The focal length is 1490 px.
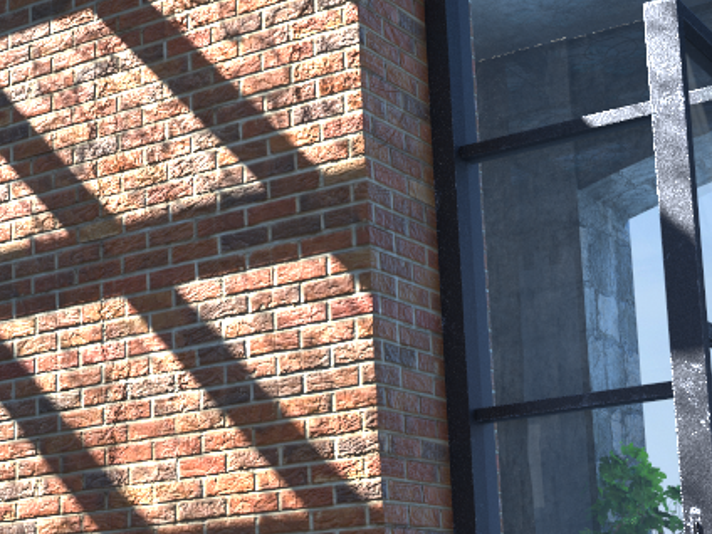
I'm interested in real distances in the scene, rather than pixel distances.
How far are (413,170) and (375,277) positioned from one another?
458 mm

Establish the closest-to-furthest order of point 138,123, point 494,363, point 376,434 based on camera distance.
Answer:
point 376,434 → point 494,363 → point 138,123

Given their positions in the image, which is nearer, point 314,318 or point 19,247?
point 314,318

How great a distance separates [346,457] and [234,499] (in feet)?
1.32

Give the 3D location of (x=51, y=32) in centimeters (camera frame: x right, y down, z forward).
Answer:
(-99, -76, 508)

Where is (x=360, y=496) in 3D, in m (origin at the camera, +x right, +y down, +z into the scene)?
(0.01, 0.63, 4.09)

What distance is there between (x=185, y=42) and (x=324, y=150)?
0.67 metres

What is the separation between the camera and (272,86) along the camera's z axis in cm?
453

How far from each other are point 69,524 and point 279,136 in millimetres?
1372

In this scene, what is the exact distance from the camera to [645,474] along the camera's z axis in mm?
4152

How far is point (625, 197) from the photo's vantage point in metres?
4.36

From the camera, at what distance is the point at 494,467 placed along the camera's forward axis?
4.42 m

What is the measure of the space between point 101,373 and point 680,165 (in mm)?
2094

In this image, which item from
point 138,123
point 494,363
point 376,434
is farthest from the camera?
point 138,123

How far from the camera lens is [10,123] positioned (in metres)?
5.11

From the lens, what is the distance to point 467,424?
440 centimetres

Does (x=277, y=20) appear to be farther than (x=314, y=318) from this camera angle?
Yes

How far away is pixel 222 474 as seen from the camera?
14.3 feet

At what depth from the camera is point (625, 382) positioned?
4241mm

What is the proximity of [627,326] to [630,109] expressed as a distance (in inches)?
24.8

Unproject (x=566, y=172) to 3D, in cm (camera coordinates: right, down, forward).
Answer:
(63, -28, 448)

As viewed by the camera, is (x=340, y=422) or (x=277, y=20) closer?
(x=340, y=422)

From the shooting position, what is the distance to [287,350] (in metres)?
4.32
